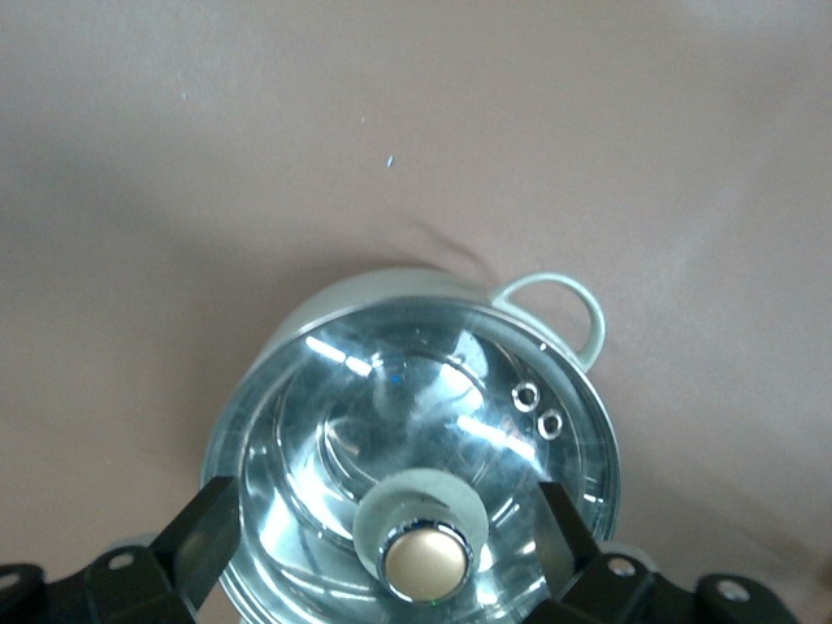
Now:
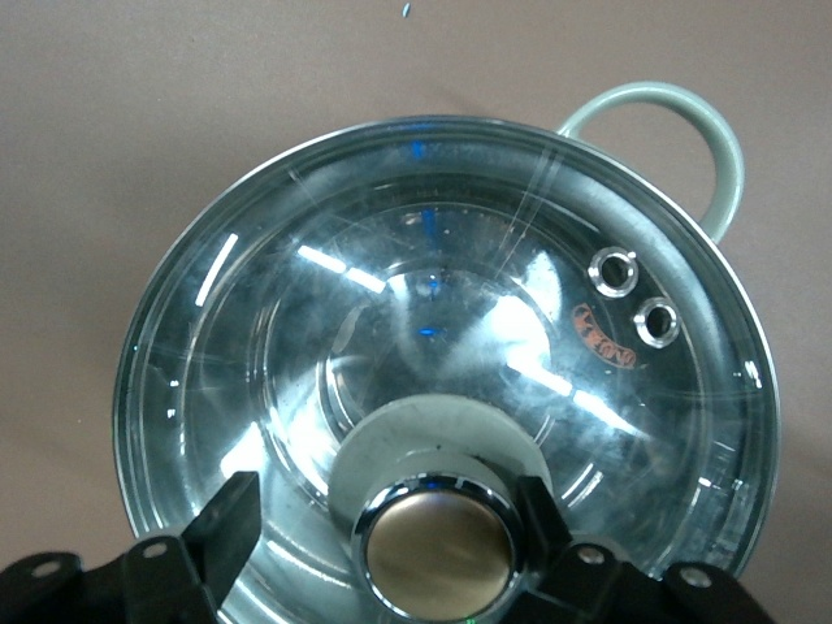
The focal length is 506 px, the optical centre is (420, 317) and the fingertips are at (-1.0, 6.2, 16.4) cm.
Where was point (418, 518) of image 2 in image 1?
[414, 545]
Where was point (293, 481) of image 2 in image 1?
[303, 517]
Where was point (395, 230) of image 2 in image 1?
[383, 337]
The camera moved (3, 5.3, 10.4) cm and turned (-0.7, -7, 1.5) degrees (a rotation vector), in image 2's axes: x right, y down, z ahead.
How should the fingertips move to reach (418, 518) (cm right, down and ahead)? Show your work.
Same point in image 1: (414, 545)
Lens distortion: small
With the camera's turn undone = (414, 545) rotated by (0.7, 7, -1.5) degrees = (482, 538)
Shift in x = 482 - 418 = 64 px
Pixels from centre = 482 - 420 = 62 px
Depth = (focal length * move right - pixels from centre * move ahead) / shift = (506 * 3 - 62 * 10.4) / 64 = (1518 - 644.8) / 64 = 873.2 / 64 = 13.6 cm
Right of the camera = (x - centre x) * depth / focal length = (418 - 420) * 13.6 / 506 = -0.1 cm
Down from the camera = (y - centre y) * depth / focal length = (518 - 317) * 13.6 / 506 = 5.4 cm
From the fingertips = (right, down, depth) - fingertips = (-0.1, 5.4, 13.6) - (-1.0, 6.2, 16.4) = (0.9, -0.8, -2.8) cm
If I closed now, would that point be between the fingertips? maybe
